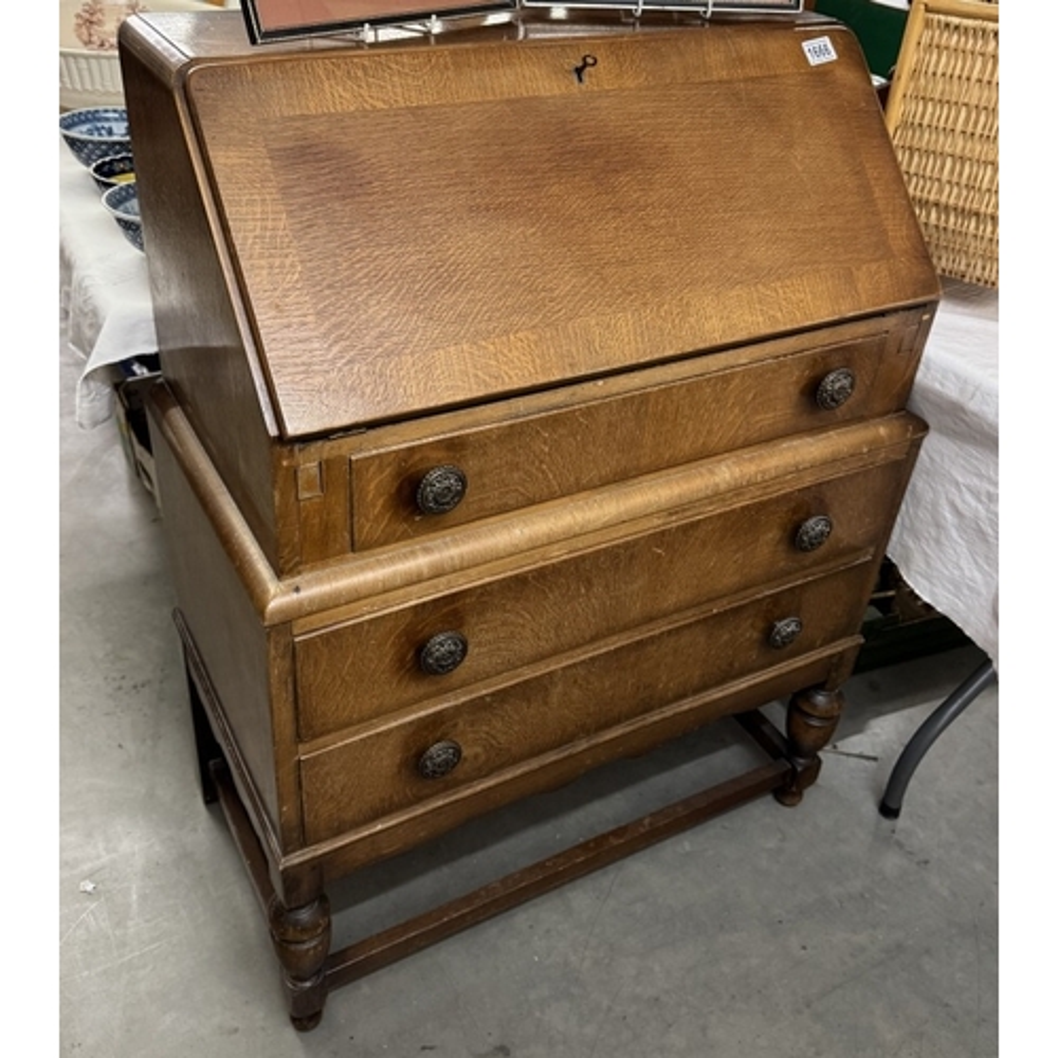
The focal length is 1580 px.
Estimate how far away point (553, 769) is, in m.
1.863
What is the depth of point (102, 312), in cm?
193.8
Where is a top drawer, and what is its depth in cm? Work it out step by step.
Pixel: (625, 430)
Edge pixels: (354, 498), (917, 350)
Size in pixels = √((917 - 354)² + (498 - 350)²) = 582 px
Physical size ≈ 60.5 cm
Depth = focal length × physical size / size in pixels = 1580 × 60.5 / 582 = 164.2 cm
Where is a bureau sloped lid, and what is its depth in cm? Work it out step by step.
Pixel: (542, 208)
Edge pixels: (231, 233), (898, 176)
Size in pixels = √((898 - 231)² + (233 - 176)²) = 669 px
Physical size ≈ 66.8 cm
Depth = focal length × physical size / size in pixels = 1580 × 66.8 / 669 = 157.8 cm
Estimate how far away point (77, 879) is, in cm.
211.5
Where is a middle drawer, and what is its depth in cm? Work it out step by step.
Pixel: (578, 597)
Edge pixels: (299, 695), (896, 491)
Size in pixels = √((896 - 299)² + (695 - 491)²) = 631 px
Physical size ≈ 68.8 cm
Depth = focal length × physical size / size in pixels = 1580 × 68.8 / 631 = 172.3 cm
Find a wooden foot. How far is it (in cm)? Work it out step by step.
Pixel: (303, 957)
Edge pixels: (299, 908), (307, 1029)
Size in pixels = √((307 - 299)² + (1029 - 908)²) = 121 px
Physical size ≈ 14.0 cm
Depth = focal length × physical size / size in pixels = 1580 × 14.0 / 121 = 182.8 cm
